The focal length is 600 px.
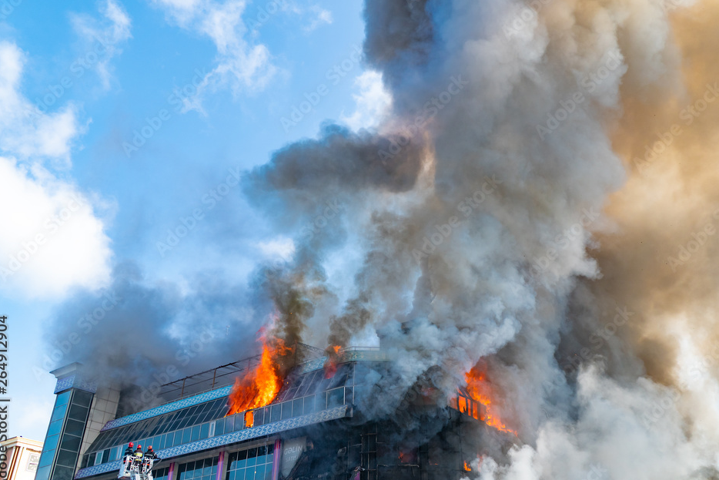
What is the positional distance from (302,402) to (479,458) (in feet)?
44.4

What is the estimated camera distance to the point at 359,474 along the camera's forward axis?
130ft

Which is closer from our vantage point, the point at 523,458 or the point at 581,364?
the point at 523,458

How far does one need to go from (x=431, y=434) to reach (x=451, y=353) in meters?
5.84

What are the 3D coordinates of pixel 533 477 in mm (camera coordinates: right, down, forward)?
(11741, 16062, 40199)

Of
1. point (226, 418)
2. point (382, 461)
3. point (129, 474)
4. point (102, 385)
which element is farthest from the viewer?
point (102, 385)

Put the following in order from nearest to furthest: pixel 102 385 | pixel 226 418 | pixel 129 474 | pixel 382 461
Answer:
pixel 129 474 < pixel 382 461 < pixel 226 418 < pixel 102 385

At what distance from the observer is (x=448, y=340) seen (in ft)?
143

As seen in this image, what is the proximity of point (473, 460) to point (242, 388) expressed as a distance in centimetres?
2036

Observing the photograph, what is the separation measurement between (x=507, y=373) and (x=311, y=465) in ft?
58.6

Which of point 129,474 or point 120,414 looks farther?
point 120,414

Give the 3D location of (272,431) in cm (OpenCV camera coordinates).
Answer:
(-643, 1431, 4461)

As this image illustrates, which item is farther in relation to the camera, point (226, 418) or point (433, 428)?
point (226, 418)

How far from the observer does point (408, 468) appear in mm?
40314

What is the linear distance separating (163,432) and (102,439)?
10525 mm

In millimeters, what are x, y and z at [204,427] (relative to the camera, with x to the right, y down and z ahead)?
(-12972, 15707, 50278)

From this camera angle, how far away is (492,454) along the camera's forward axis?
44.4 meters

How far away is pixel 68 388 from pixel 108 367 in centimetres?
425

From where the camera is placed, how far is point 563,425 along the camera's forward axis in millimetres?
46293

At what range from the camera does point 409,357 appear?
139 feet

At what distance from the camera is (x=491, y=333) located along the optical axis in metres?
44.3

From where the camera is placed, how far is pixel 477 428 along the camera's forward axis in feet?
146

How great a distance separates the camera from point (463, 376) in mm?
43954
